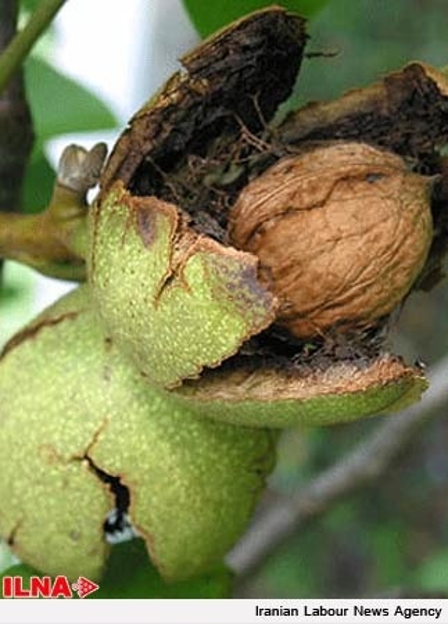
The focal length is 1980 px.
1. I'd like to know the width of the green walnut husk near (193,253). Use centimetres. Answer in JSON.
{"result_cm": 6.1}
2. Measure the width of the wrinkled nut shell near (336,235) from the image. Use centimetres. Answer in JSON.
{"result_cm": 3.3}
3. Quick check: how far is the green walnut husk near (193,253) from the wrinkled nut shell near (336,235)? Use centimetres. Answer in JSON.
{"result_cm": 3.2}
